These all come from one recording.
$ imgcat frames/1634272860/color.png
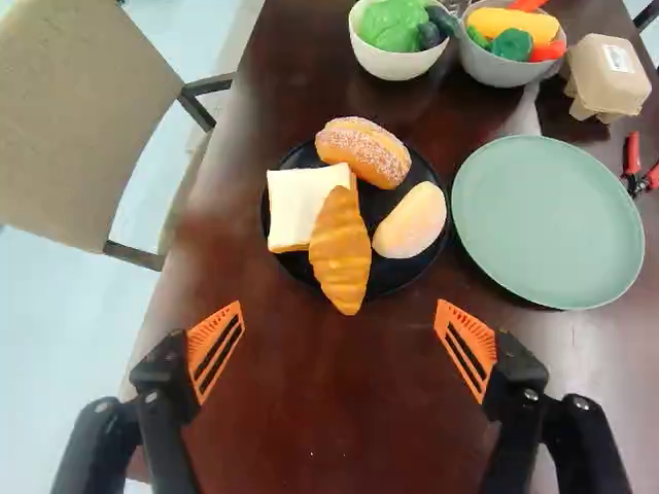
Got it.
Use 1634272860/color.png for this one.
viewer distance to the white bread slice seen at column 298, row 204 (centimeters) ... 31.3
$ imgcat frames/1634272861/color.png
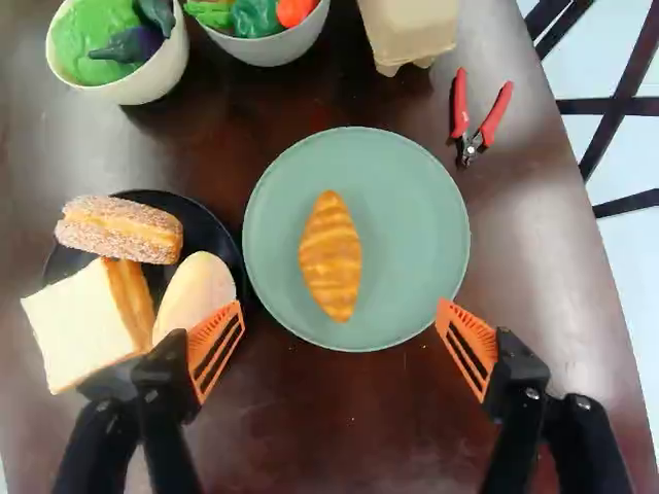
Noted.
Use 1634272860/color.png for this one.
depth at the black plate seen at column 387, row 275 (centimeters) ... 31.4
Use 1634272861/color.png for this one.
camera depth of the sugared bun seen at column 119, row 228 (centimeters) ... 24.6
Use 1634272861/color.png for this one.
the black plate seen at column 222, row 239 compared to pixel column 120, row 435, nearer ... pixel column 120, row 435
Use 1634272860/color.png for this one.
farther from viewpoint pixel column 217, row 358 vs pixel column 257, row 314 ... pixel column 257, row 314
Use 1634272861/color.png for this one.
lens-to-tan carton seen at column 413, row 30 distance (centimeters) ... 25.7
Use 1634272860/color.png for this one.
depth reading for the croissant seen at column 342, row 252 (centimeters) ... 25.5
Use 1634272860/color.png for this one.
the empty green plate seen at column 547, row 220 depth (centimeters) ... 33.7
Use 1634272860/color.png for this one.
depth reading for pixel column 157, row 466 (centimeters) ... 8.0
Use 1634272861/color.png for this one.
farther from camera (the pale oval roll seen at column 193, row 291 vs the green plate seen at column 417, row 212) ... green plate
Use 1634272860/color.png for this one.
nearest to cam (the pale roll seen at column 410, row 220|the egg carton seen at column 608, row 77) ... pale roll
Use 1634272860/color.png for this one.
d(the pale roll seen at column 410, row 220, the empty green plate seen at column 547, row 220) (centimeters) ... 21.2
